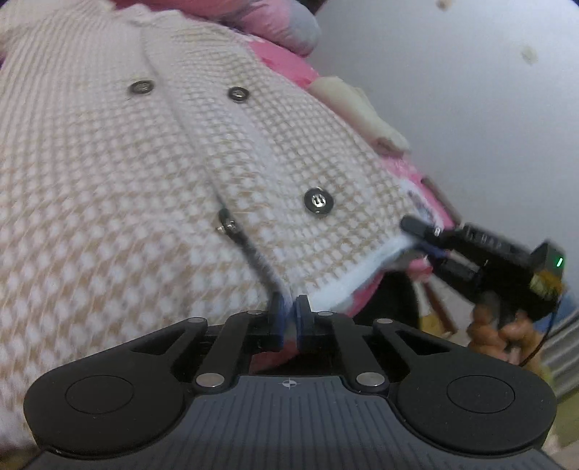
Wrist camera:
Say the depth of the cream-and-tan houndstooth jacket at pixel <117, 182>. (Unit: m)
0.135 m.
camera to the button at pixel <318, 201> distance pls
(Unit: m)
0.228 m.
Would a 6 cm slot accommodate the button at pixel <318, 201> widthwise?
Yes.
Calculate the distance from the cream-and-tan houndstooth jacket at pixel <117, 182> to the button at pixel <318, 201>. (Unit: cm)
15.6 cm.
